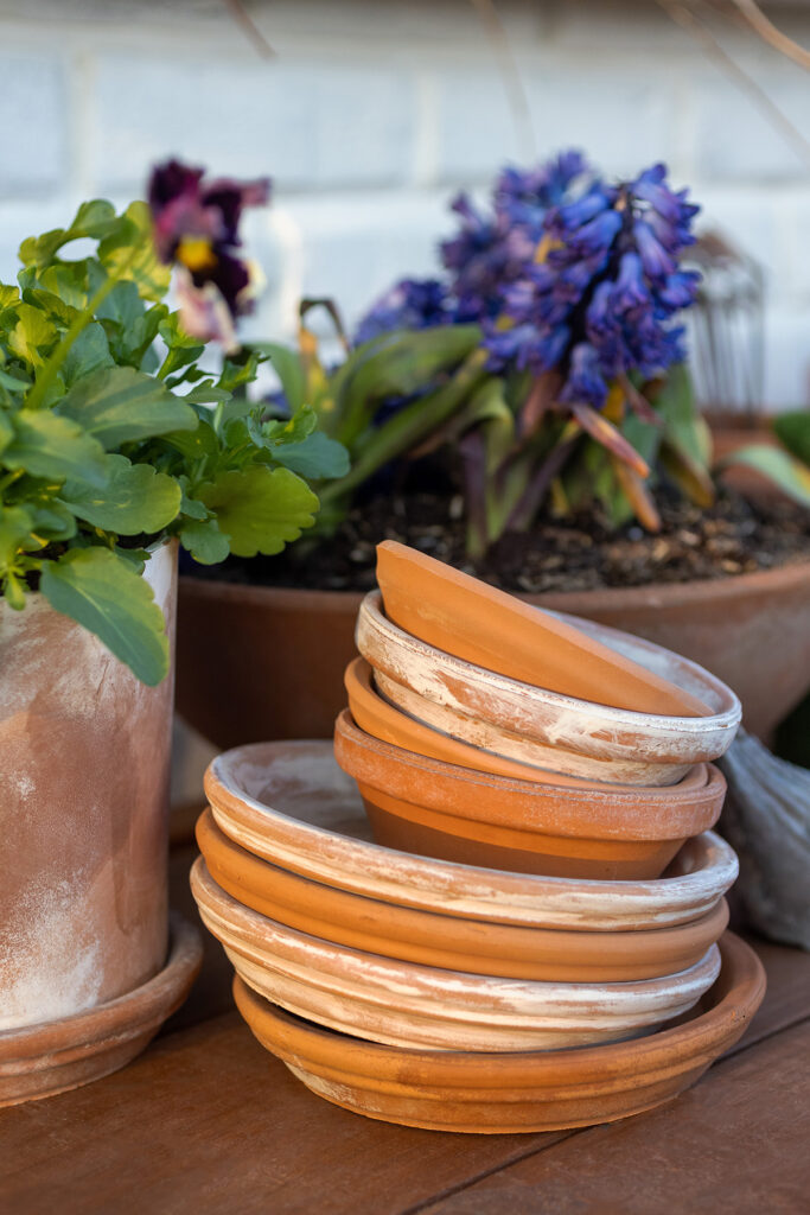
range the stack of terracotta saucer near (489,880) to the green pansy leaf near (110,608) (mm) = 110
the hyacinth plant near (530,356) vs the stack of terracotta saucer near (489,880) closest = stack of terracotta saucer
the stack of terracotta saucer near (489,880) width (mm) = 135
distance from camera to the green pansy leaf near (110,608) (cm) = 45.6
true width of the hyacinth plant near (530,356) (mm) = 153
